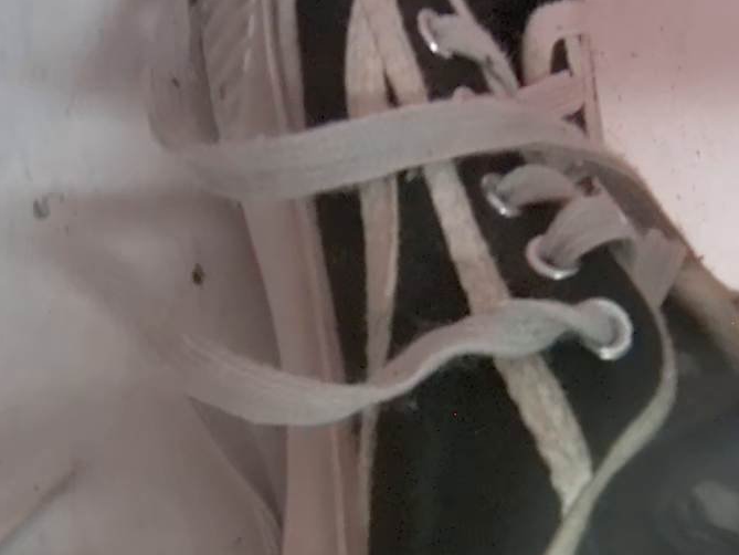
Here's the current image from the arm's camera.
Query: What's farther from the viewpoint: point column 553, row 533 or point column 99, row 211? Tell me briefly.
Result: That would be point column 99, row 211.
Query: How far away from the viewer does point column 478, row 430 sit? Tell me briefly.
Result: 10.8 cm, roughly.
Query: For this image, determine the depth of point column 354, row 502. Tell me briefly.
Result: I'd estimate 11.1 cm.
